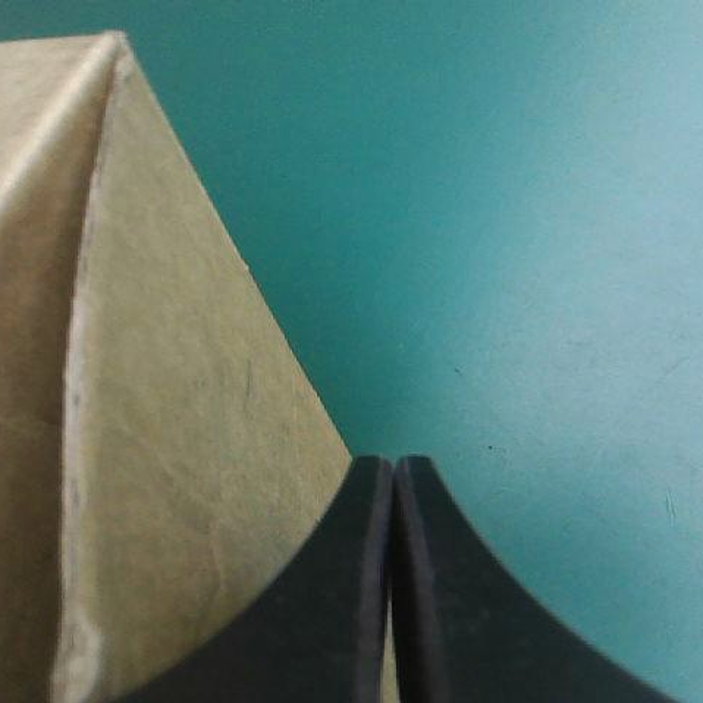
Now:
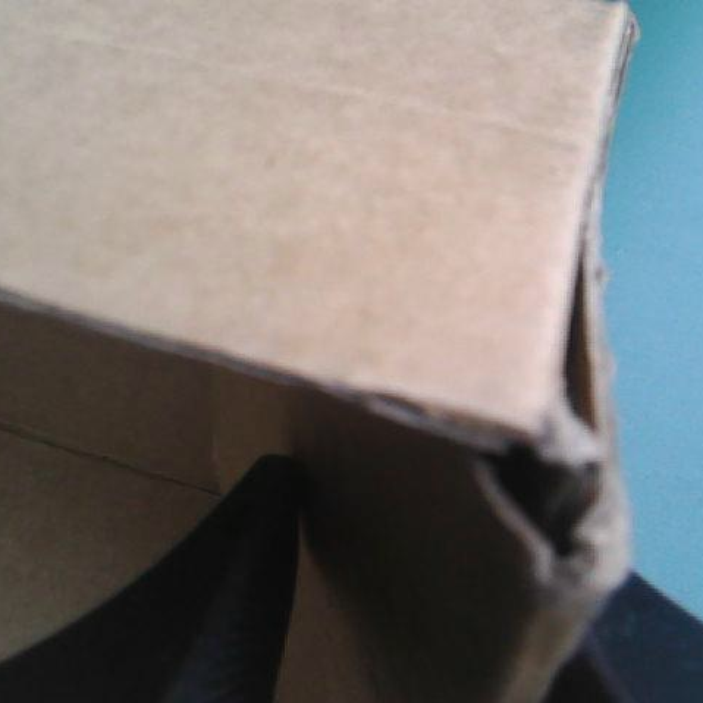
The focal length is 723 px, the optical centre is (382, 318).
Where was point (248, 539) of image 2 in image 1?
on the gripper
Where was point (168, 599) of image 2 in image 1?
on the gripper
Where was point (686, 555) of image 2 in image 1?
[591, 428]
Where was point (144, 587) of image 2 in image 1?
on the gripper
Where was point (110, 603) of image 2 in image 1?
on the gripper
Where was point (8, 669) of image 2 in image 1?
on the gripper
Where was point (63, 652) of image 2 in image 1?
on the gripper
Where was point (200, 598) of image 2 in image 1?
on the gripper
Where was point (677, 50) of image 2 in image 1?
out of view
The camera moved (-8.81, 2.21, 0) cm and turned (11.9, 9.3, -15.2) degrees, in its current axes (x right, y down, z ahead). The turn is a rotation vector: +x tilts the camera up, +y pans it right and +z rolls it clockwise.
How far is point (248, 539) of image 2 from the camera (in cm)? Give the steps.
Match in image 1: it moves with the camera, so can't triangulate
Depth by eye ~ 9.0 cm
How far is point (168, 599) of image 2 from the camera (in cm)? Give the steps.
Match in image 1: it moves with the camera, so can't triangulate
Depth by eye ~ 7.7 cm
